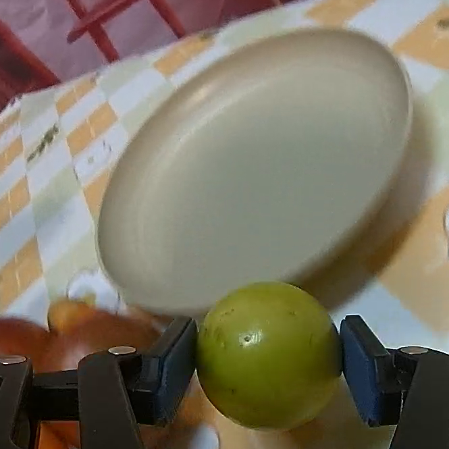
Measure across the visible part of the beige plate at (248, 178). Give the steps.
Actual span ≈ 19.0 cm
Opposite edges: (106, 271), (404, 73)
Apparent span = √((404 - 106)² + (271 - 73)²) = 358 px
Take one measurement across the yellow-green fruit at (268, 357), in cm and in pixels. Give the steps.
Actual span ≈ 4.0 cm
Opposite edges: (268, 283), (268, 428)
Apparent span = 428 - 283 = 145 px
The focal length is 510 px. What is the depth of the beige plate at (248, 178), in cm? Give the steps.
Depth = focal length · actual span / apparent span = 510 · 19.0 / 358 = 27.1 cm
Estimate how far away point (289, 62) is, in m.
0.315
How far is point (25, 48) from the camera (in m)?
0.795
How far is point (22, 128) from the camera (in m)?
0.553
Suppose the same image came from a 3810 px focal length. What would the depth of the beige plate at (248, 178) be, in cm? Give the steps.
Depth = focal length · actual span / apparent span = 3810 · 19.0 / 358 = 202.2 cm
